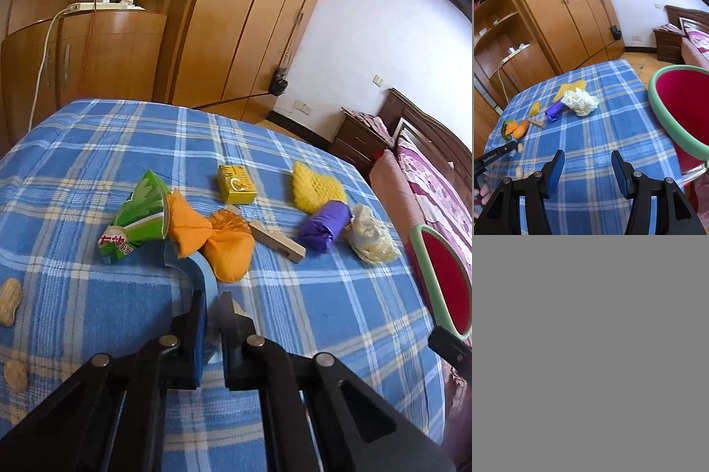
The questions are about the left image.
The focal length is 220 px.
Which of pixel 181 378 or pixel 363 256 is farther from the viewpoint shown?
pixel 363 256

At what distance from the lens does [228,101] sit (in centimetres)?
108.8

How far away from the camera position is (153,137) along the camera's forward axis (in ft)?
0.768

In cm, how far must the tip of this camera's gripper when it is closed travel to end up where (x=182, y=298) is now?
2.1

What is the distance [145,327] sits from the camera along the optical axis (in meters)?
0.112

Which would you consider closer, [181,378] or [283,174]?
[181,378]

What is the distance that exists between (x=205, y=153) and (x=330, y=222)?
155mm

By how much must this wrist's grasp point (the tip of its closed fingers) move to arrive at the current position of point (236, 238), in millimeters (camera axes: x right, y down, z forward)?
(13, -36, 6)

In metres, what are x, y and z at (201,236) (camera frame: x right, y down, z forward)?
(-0.019, 0.000, 0.122)

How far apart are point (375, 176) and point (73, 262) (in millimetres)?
1776

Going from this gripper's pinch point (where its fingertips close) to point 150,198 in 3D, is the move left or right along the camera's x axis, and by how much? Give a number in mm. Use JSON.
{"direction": "left", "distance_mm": 33}

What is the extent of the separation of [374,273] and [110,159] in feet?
0.997

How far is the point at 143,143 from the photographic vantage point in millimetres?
221

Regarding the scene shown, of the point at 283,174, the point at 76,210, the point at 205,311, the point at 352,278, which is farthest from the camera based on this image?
the point at 283,174

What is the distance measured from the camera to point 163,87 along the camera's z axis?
2.099 ft

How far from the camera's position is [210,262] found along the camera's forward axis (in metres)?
0.126

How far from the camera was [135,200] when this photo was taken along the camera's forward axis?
11.4 centimetres

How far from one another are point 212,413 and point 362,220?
210 millimetres

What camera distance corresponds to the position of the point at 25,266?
9.9cm

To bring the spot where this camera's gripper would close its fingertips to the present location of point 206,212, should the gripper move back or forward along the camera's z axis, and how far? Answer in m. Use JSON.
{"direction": "forward", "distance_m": 0.055}

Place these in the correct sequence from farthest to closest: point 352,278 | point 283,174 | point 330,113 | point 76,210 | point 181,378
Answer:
point 330,113 → point 283,174 → point 352,278 → point 76,210 → point 181,378

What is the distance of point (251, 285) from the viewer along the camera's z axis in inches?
6.09

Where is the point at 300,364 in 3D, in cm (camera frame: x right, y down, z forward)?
(2.5, 4.7, 7.0)

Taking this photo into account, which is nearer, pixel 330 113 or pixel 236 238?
pixel 236 238

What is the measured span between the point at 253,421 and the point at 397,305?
201 mm

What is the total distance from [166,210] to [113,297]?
6.2 centimetres

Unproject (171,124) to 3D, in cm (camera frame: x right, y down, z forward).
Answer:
(-8.5, -15.4, 27.0)
